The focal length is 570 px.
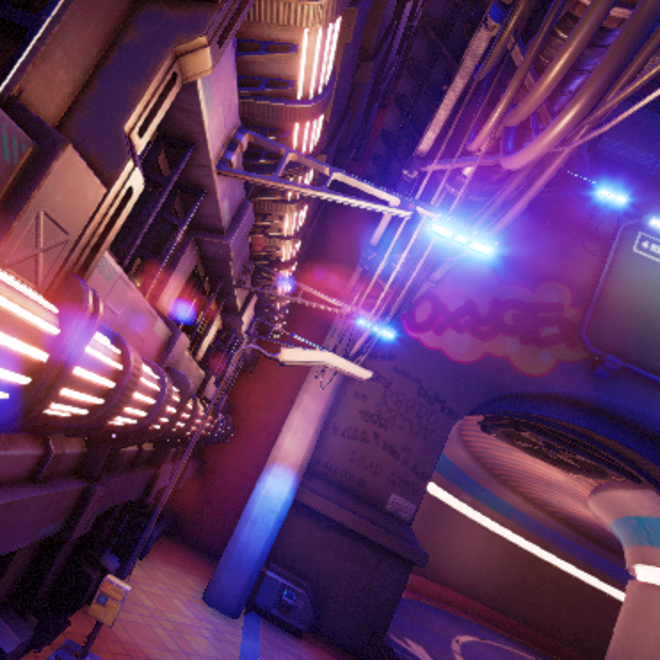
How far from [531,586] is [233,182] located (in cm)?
6253

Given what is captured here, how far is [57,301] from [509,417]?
1022 inches

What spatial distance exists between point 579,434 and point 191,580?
1817 centimetres

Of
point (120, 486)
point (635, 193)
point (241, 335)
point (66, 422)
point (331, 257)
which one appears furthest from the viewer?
point (635, 193)

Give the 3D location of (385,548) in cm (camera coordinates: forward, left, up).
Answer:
(2023, -166, -731)

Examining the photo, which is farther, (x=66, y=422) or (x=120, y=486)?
(x=120, y=486)

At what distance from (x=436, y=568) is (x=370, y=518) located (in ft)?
118

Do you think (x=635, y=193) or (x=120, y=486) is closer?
(x=120, y=486)

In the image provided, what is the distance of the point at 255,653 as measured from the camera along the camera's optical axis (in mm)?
14478

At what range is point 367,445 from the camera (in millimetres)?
21419

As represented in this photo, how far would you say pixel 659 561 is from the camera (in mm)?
31732

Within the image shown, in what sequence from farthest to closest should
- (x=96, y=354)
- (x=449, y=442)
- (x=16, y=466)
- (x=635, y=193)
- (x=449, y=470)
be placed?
(x=449, y=470) > (x=449, y=442) > (x=635, y=193) > (x=16, y=466) > (x=96, y=354)

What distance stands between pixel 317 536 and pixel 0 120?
766 inches

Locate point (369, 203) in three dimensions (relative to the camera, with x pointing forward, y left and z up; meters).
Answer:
(6.53, -0.40, 1.45)

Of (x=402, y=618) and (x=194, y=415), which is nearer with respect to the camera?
(x=194, y=415)

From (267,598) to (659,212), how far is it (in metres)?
22.7

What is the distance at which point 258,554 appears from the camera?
16518 mm

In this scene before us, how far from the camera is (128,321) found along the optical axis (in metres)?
5.95

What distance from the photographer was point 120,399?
184 inches

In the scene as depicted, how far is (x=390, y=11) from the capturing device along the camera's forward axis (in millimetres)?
14374

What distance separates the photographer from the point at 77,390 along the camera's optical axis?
12.8ft

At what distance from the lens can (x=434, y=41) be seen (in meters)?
13.5

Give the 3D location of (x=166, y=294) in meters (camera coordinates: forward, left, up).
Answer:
(8.34, 2.52, 0.55)
